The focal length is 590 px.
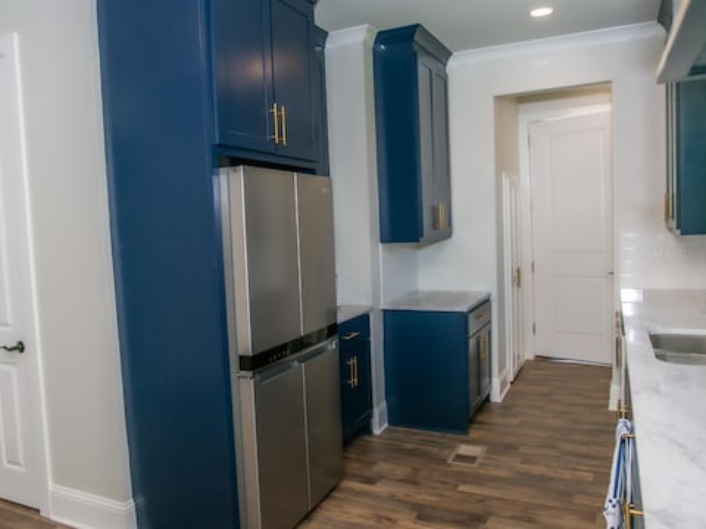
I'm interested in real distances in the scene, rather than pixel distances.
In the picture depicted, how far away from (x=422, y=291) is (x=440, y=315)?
849 mm

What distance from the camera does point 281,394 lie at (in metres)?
2.59

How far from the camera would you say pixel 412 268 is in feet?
15.9

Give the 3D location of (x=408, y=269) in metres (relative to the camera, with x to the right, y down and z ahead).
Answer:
(0.44, 0.04, 4.74)

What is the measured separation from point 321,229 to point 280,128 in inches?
21.0

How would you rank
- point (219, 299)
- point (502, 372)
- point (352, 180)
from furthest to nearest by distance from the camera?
point (502, 372)
point (352, 180)
point (219, 299)

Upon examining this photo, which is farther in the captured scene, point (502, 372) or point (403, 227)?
point (502, 372)

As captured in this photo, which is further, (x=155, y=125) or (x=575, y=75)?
(x=575, y=75)

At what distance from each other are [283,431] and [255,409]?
26cm

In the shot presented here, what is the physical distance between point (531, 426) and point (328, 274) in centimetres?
209

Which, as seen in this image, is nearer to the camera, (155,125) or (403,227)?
(155,125)

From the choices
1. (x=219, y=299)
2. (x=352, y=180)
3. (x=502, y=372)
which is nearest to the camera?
(x=219, y=299)

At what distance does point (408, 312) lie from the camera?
4.11 m

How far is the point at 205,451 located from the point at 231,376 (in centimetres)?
35

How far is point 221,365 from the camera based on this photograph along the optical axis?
2.34 m

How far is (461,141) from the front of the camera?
15.5ft

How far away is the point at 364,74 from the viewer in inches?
155

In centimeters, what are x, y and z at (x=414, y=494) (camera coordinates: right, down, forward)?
(32, 123, 317)

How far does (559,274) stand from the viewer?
593 centimetres

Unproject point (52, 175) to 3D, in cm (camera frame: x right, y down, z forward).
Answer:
(-144, -43, 272)

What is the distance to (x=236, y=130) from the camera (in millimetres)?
2406

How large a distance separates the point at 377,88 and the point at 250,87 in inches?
68.5

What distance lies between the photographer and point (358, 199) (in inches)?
158
